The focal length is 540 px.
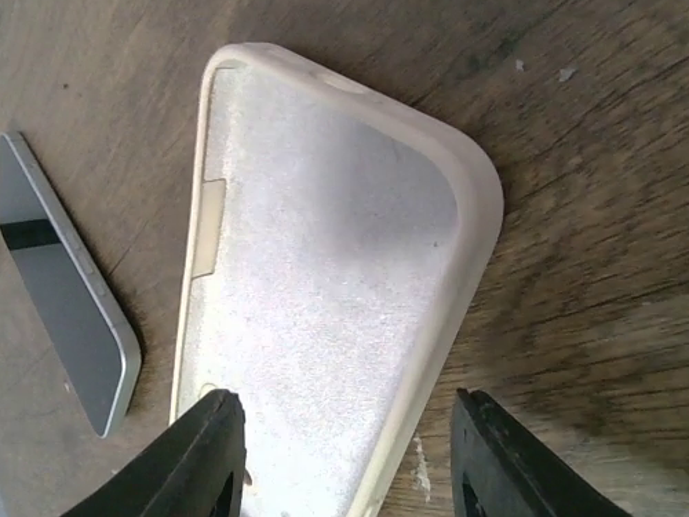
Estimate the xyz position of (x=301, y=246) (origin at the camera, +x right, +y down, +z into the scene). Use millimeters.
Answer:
(-10, -3, 124)

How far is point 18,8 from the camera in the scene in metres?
0.224

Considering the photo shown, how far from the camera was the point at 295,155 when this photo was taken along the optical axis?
117 mm

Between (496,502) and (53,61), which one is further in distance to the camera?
(53,61)

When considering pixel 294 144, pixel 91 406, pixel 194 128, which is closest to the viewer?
pixel 294 144

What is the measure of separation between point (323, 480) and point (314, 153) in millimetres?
83

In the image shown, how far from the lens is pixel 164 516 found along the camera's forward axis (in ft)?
0.193

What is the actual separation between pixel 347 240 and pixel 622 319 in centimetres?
5.3

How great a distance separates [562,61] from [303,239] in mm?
66

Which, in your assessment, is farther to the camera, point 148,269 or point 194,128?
point 148,269

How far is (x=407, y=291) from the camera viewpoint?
106 millimetres

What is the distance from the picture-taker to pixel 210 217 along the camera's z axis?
14.2 centimetres

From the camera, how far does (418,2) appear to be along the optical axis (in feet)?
0.303

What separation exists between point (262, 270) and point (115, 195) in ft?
0.310

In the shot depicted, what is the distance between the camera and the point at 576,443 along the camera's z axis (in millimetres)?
94

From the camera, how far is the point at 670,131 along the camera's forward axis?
0.071 m

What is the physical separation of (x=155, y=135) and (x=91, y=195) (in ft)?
0.213

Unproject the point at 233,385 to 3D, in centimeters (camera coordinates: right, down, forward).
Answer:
(-3.3, 3.8, 16.2)

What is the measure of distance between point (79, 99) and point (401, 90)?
15.5 centimetres

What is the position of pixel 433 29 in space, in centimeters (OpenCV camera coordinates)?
(1.6, -4.0, 9.2)

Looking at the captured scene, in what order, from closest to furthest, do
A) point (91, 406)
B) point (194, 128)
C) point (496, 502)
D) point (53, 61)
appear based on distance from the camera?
point (496, 502)
point (194, 128)
point (53, 61)
point (91, 406)

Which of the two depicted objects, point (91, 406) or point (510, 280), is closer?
point (510, 280)

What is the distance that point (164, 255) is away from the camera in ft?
0.601
